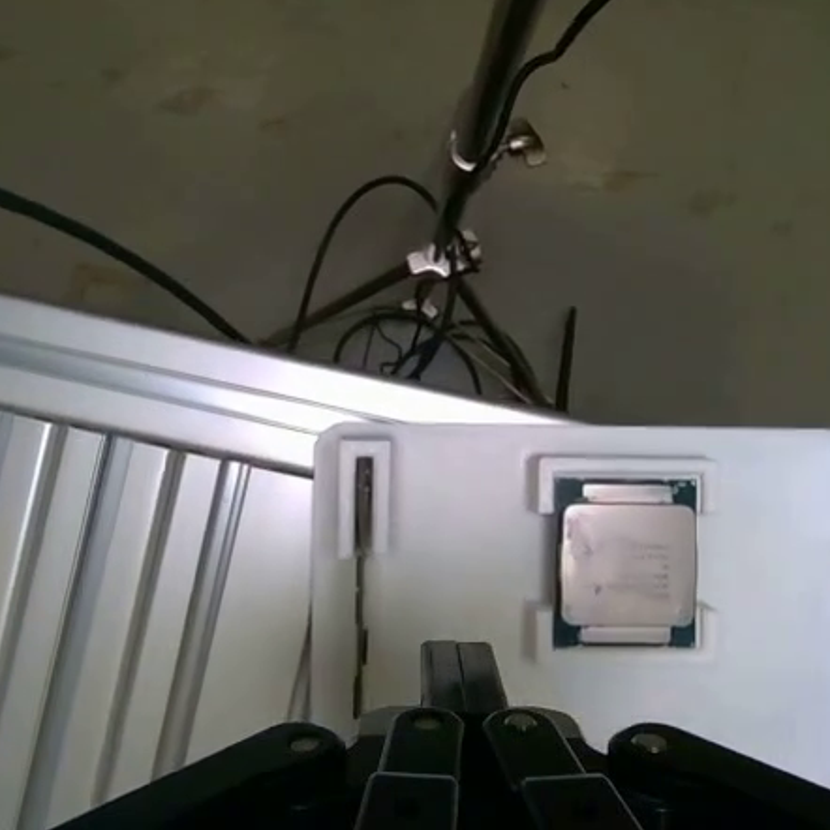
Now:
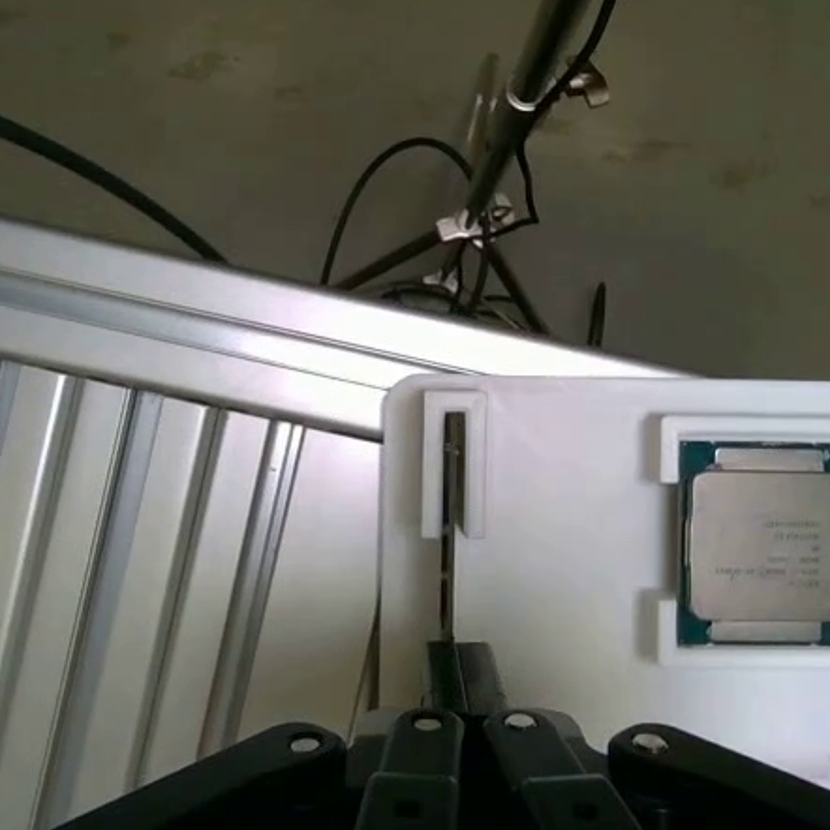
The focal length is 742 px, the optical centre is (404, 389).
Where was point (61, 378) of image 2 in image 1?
[47, 426]
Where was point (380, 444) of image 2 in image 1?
[311, 479]
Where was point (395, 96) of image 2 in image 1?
[375, 129]
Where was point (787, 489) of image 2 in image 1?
[641, 518]
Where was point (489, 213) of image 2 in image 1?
[455, 247]
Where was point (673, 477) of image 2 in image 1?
[549, 509]
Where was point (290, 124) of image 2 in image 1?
[274, 156]
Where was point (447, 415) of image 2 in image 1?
[358, 460]
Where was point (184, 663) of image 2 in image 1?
[149, 664]
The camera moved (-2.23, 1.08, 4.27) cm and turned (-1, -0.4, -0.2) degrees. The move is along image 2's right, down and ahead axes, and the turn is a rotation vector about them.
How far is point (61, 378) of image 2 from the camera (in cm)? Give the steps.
Same point in image 1: (47, 426)
Lens distortion: small
Corrected for the turn = (47, 426) rotated by (1, 0.4, 0.2) degrees = (54, 412)
Shift in y = 412 - 378 = 34 px
Pixels from centre = 412 - 389 = 23 px
Depth = (focal length · move down - pixels from centre · move ahead) / shift = (742 · 1.08 - 23 · 4.27) / 34 = (801.36 - 98.21) / 34 = 703.15 / 34 = 20.7 cm
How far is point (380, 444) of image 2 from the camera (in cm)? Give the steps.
Same point in image 1: (311, 479)
Lens distortion: small
Corrected for the turn = (311, 479) rotated by (1, 0.4, 0.2) degrees = (316, 465)
Shift in x = 316 - 380 = -64 px
Pixels from centre = 316 - 404 = -88 px
Depth = (focal length · move right - pixels from centre · move ahead) / shift = (742 · (-2.23) - (-88) · 4.27) / (-64) = (-1654.66 - (-375.76)) / (-64) = -1278.9 / (-64) = 20.0 cm
